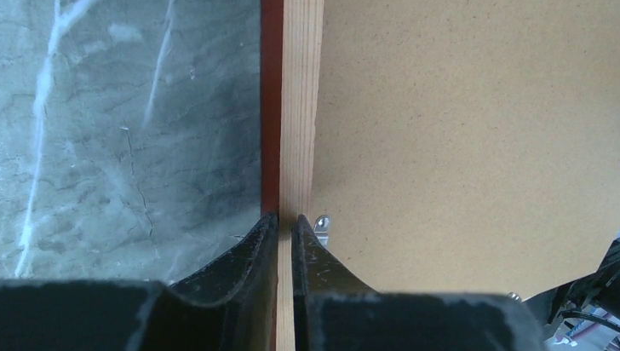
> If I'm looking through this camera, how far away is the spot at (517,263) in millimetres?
Maybe 279mm.
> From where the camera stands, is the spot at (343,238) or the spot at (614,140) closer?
The spot at (343,238) is closest.
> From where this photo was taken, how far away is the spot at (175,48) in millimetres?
Approximately 119mm.
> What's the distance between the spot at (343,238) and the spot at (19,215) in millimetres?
Approximately 132mm.
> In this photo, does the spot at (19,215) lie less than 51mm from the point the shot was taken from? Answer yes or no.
No.
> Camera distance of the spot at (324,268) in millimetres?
Roughly 89mm.
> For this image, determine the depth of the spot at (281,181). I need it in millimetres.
About 141mm.
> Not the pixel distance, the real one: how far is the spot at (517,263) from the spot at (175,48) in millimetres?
About 279mm.
